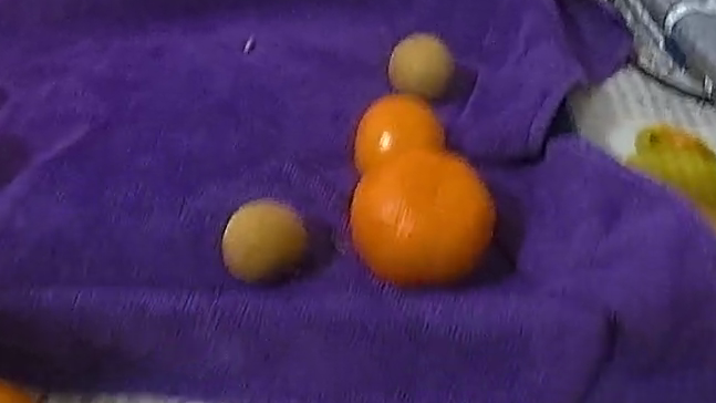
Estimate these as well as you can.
If this photo were printed on thin paper and viewed through the back against a light, would the smaller orange at pixel column 396, row 132 appear to the left or right of the tan round fruit at pixel column 263, row 239?
a) right
b) left
b
If a sheet were pulled sideways across the picture so it covered the tan round fruit at pixel column 263, row 239 before the smaller orange at pixel column 396, row 132, which side would it come from, right or left?
a) left
b) right
a
Suppose two grippers wait at opposite side edges of the image. Which one, right or left, has the longer reach to the purple towel at pixel column 131, row 320?
a) right
b) left
a
Which of the purple towel at pixel column 131, row 320 or the tan round fruit at pixel column 263, row 239 would throw a shadow covering more area if both stood equally far from a single light?
a) the purple towel
b) the tan round fruit
a
